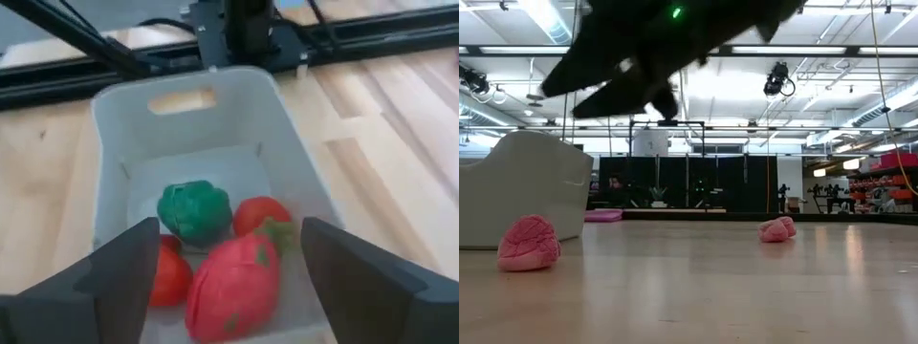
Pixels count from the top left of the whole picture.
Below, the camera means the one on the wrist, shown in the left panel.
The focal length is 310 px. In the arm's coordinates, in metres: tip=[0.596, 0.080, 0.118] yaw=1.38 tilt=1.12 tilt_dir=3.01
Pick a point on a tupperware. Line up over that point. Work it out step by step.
Tupperware: pixel (189, 100)
Going straight down, the gripper lands at: (243, 304)
Gap right in the image ≈ -0.045 m
Gap up in the image ≈ 0.250 m
Image right, in the arm's axes = (cos(yaw), sin(yaw)) = (cos(1.38), sin(1.38)) = (0.190, 0.982)
Image up, in the arm's axes = (-sin(yaw), cos(yaw)) = (-0.982, 0.190)
Move = gap right × image right + gap up × image up = -0.045 × (0.190, 0.982) + 0.250 × (-0.982, 0.190) = (-0.254, 0.003) m
Target = tip + move = (0.596, 0.080) + (-0.254, 0.003) = (0.342, 0.083) m
Distance to move = √((-0.254)² + 0.003²) = 0.254 m
Already lined up (within 0.02 m)? 0.254 ≥ 0.02, so no
